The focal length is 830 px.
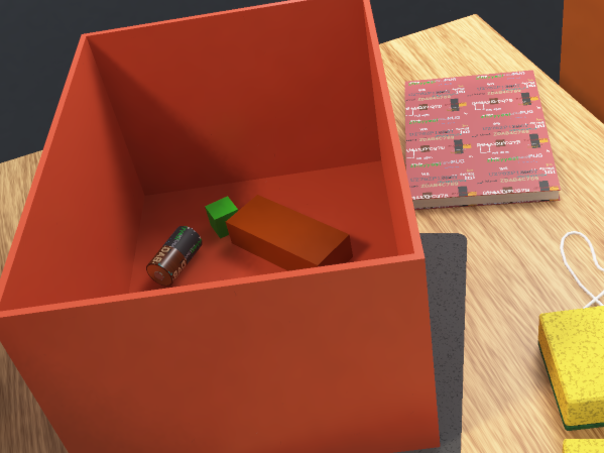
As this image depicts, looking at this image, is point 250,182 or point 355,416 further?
point 250,182

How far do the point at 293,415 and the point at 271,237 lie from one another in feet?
0.83

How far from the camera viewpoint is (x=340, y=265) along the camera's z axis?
1.809 feet

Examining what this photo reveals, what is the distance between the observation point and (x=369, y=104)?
3.052 feet

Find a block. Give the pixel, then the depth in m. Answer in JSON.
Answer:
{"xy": [221, 215], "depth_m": 0.909}

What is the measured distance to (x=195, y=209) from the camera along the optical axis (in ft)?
3.18

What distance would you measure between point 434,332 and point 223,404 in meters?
0.24

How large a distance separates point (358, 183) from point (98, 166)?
0.30 meters

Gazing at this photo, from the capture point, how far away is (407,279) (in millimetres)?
557

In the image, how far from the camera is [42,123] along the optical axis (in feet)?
9.07

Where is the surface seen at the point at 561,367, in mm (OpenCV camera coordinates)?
(213, 116, 680)

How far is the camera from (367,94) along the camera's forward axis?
92.1 centimetres

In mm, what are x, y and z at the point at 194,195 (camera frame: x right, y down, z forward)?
(-129, -37, 990)

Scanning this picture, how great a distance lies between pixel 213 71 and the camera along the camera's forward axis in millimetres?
895

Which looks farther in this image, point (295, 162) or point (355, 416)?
point (295, 162)

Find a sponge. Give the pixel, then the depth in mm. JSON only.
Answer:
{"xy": [591, 368], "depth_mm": 675}

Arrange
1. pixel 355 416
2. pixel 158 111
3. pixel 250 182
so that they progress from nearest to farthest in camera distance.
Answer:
pixel 355 416
pixel 158 111
pixel 250 182

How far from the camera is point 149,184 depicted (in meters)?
0.99

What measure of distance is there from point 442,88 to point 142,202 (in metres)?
0.40
